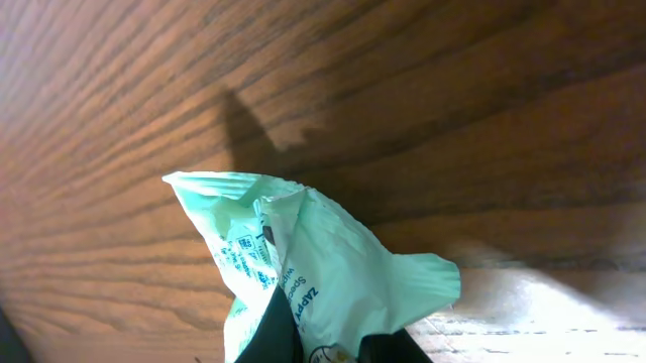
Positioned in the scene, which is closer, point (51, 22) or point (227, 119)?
point (227, 119)

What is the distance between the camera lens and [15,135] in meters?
0.175

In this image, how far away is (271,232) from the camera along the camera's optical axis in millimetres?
73

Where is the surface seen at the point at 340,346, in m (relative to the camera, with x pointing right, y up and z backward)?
(0.004, -0.032, -0.063)

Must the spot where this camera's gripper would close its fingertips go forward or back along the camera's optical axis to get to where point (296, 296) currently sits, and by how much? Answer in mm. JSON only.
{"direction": "back", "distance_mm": 28}

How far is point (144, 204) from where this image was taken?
14.0cm

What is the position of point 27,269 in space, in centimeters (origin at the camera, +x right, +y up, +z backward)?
(-21.6, -6.6, -23.9)

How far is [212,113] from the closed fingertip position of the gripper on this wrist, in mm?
67

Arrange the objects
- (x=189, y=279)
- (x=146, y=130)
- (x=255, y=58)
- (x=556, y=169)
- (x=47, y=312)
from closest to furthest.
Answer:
(x=556, y=169) → (x=255, y=58) → (x=146, y=130) → (x=189, y=279) → (x=47, y=312)

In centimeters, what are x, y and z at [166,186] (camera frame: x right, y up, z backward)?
(-6.1, -0.2, -12.9)

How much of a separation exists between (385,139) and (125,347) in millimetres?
218

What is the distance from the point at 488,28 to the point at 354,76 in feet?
0.097

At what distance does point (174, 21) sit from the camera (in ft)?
0.327

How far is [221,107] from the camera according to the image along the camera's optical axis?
0.103m

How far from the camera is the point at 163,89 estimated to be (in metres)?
0.111

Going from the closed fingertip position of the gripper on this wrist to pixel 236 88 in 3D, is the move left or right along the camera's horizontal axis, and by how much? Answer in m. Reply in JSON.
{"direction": "left", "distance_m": 0.025}

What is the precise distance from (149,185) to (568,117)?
0.453ft

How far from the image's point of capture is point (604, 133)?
6.1cm

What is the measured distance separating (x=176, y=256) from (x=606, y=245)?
0.145 meters

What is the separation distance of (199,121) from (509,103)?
0.295ft

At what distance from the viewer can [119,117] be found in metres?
0.128

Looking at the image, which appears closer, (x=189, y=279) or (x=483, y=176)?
(x=483, y=176)

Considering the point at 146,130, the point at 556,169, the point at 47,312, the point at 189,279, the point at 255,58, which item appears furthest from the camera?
the point at 47,312

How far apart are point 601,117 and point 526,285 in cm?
4.1

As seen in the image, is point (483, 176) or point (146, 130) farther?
point (146, 130)

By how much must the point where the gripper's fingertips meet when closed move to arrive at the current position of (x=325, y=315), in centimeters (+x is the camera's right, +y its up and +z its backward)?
(0.1, 0.8, 3.0)

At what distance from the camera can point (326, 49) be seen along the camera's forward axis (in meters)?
0.081
